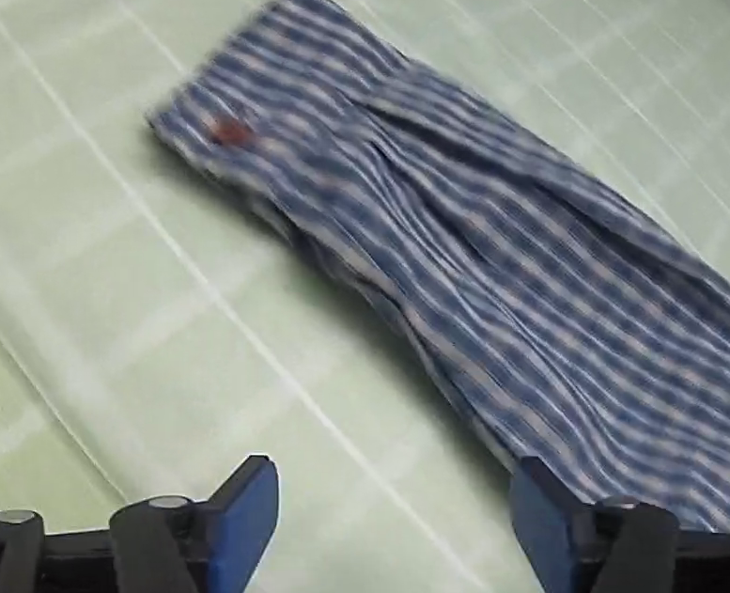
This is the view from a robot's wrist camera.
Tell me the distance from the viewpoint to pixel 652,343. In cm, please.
24.6 centimeters

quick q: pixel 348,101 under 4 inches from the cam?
No

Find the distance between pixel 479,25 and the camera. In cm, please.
30.6 centimeters

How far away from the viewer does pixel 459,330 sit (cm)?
21.4 centimeters

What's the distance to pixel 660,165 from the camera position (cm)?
30.6 centimeters

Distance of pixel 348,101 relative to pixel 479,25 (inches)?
3.9 inches

